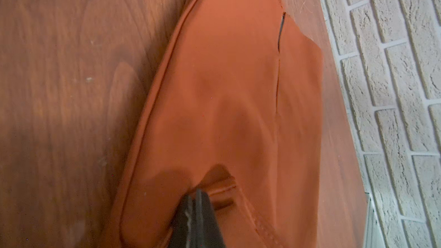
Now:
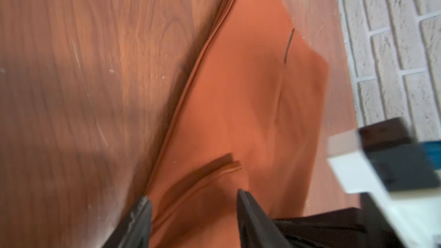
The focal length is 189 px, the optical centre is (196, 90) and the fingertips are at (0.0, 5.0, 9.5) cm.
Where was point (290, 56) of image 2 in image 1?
[283, 42]
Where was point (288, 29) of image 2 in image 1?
[279, 11]
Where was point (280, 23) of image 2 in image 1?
[270, 2]
